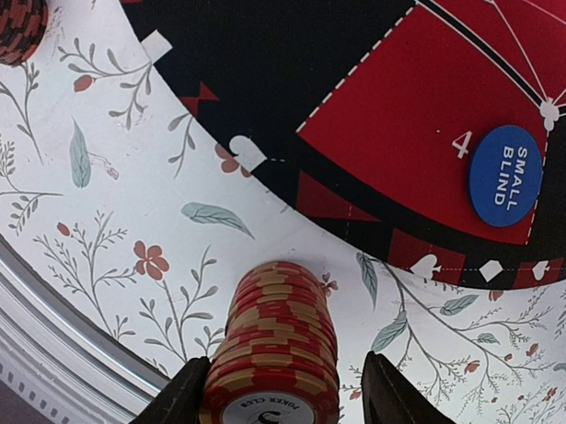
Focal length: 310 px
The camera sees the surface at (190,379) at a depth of 8 centimetres.
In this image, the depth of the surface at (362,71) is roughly 11 centimetres.
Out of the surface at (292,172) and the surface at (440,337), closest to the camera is the surface at (292,172).
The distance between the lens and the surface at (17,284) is 14 centimetres.
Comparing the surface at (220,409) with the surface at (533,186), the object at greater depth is the surface at (533,186).
